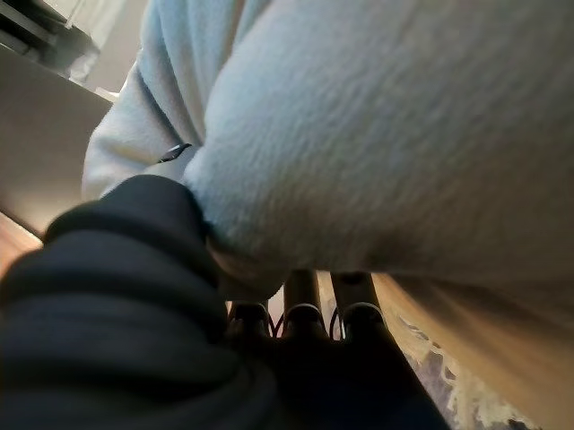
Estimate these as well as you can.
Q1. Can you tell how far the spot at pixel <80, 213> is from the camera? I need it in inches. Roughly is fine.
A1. I'd say 2 in.

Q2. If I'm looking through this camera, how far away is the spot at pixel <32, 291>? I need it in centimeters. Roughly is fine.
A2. Its depth is about 4 cm.

